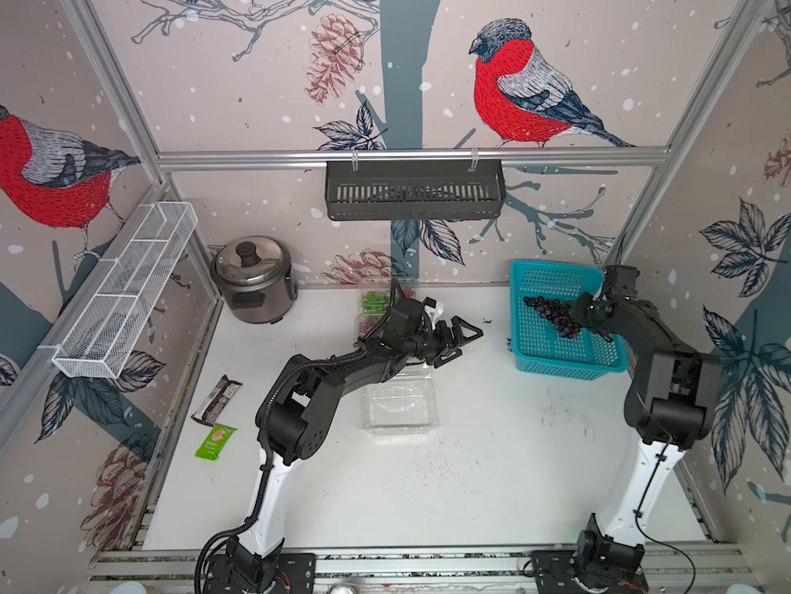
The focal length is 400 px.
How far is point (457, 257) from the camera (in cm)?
122.2
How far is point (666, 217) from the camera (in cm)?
100.9
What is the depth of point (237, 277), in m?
1.06
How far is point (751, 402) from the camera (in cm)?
72.5
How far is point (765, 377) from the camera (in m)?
0.69
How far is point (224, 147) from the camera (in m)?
0.94
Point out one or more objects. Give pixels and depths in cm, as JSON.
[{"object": "white wire mesh shelf", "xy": [157, 238], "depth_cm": 91.2}, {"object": "brown snack packet", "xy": [215, 402], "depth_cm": 97.2}, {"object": "green snack packet", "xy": [210, 447], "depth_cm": 90.6}, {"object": "silver rice cooker", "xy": [256, 277], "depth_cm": 101.4}, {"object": "black hanging wire basket", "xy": [357, 190], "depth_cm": 95.7}]
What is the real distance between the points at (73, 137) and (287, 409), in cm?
65.0
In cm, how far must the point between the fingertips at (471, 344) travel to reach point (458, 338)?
10.7
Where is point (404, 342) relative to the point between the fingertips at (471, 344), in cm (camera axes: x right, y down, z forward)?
-15.9, -1.2, -12.4
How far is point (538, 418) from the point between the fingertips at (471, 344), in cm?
24.3
